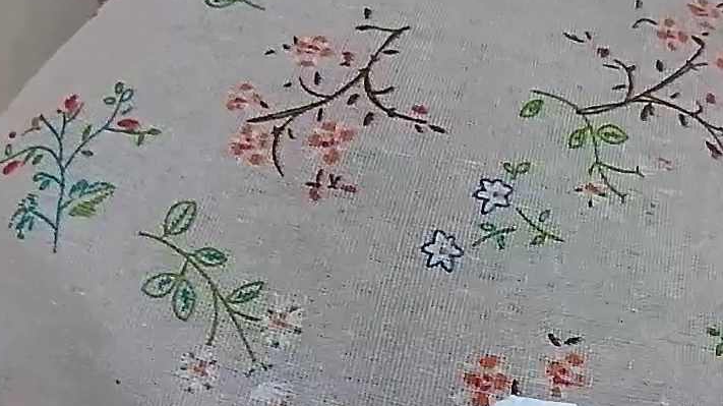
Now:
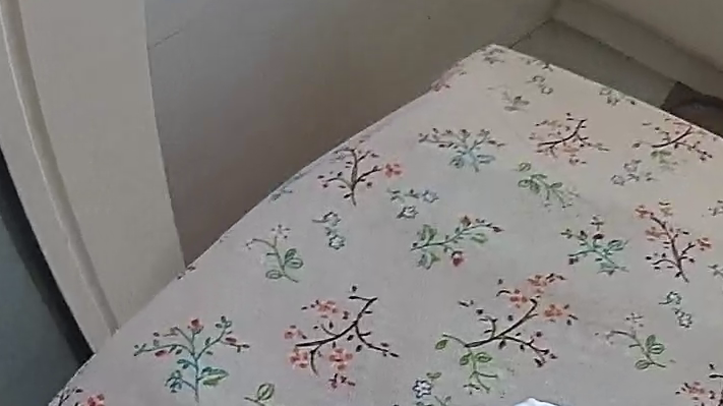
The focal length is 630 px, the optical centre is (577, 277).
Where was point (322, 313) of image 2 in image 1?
[304, 59]
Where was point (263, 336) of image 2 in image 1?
[189, 110]
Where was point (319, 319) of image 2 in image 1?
[297, 68]
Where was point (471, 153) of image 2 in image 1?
out of view
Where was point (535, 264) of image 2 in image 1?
out of view
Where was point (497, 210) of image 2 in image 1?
out of view
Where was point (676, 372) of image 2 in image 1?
out of view
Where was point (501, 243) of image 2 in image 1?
out of view
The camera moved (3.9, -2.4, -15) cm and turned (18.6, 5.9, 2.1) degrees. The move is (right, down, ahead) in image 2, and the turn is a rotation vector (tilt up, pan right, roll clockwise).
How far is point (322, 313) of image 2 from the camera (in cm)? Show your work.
Match in image 1: (304, 59)
Lens distortion: too large to triangulate
Depth by eye ≈ 29.9 cm
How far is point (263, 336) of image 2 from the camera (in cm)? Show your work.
Match in image 1: (189, 110)
Lens distortion: too large to triangulate
Depth by eye ≈ 27.8 cm
